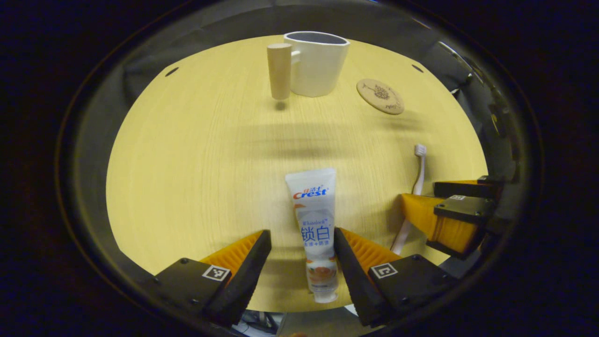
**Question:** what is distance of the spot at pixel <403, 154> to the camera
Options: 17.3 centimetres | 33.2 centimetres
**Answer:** 17.3 centimetres

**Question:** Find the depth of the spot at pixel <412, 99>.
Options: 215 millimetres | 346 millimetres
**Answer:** 215 millimetres

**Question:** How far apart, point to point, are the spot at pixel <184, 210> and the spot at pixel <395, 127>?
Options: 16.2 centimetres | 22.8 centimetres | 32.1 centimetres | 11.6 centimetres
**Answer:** 32.1 centimetres

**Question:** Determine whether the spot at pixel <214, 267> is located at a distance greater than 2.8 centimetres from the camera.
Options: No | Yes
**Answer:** Yes

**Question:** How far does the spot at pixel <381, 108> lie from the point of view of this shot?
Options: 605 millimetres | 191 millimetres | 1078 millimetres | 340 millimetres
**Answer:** 191 millimetres

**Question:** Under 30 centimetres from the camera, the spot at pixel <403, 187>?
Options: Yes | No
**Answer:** Yes

